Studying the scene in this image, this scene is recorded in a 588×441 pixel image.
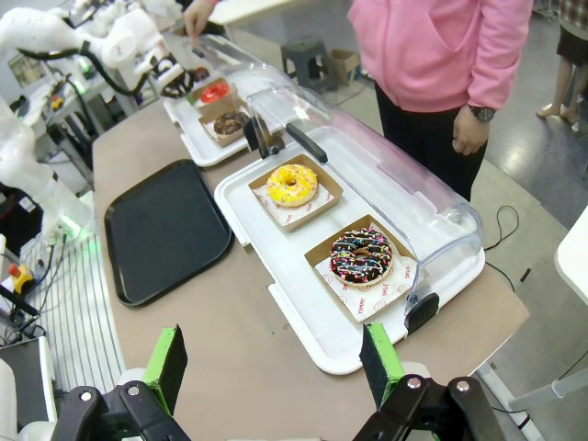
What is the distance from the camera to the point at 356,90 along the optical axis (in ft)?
7.636

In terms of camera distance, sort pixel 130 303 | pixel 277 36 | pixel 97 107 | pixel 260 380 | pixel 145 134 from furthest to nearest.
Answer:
1. pixel 277 36
2. pixel 97 107
3. pixel 145 134
4. pixel 130 303
5. pixel 260 380

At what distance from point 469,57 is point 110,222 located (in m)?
0.902

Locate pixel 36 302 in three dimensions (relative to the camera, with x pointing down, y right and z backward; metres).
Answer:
(0.242, -0.826, -0.817)

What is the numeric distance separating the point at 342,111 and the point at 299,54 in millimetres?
1968

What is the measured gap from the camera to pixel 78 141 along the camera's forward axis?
222.2 centimetres

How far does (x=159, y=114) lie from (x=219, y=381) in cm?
88.7

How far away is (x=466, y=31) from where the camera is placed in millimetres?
527

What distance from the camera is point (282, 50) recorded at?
224.0cm

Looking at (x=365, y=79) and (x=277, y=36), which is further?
(x=277, y=36)

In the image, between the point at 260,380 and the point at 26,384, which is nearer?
the point at 260,380

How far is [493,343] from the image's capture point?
1.296ft

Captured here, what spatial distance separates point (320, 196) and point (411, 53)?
0.380 metres

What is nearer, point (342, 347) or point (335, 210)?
point (342, 347)

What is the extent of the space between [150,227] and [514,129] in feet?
7.234

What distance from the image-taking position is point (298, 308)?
1.610ft

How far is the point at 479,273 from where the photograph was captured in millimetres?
441

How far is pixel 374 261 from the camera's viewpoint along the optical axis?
0.472 m

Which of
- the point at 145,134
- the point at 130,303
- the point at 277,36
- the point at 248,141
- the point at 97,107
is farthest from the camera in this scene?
the point at 277,36

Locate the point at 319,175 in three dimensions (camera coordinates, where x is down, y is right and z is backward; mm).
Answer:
(-99, 47, -626)

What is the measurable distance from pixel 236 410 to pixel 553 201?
1858 mm

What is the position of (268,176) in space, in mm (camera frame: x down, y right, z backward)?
(-99, -51, -652)

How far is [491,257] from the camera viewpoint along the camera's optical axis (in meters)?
1.367
